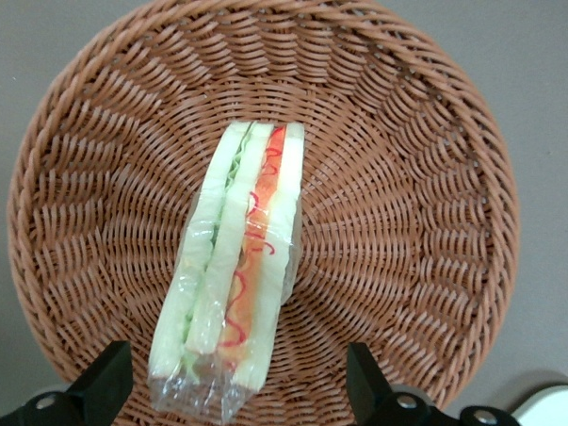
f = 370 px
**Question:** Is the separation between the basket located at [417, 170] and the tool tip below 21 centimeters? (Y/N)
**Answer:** Y.

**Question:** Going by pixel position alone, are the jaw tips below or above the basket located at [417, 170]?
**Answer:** Below.

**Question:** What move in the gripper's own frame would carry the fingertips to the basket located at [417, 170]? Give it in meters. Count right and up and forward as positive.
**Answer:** (0.11, 0.08, 0.08)

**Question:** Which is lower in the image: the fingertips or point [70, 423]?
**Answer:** Point [70, 423].

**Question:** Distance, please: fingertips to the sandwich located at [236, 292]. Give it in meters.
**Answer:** 0.03

